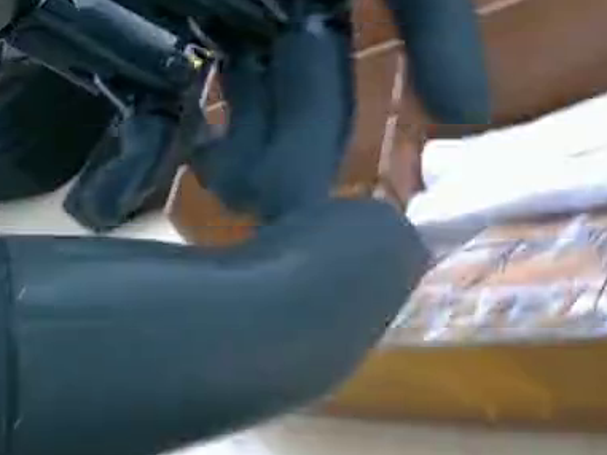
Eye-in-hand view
How far is the spot at pixel [438, 201] from where the picture was taken?
7.6 inches
Compute the depth of the spot at pixel [400, 101] in camera coordinates.
7.9 inches
Can you tell how far the spot at pixel [381, 373] is from the camera?
8.0 inches
How far is it from the spot at pixel [400, 101] over to the spot at pixel [480, 169]?
1.3 inches
The spot at pixel [16, 134] vs the spot at pixel [480, 169], which is nearer the lens?
The spot at pixel [480, 169]
The spot at pixel [16, 134] to the spot at pixel [381, 373], how far?
21.6 inches
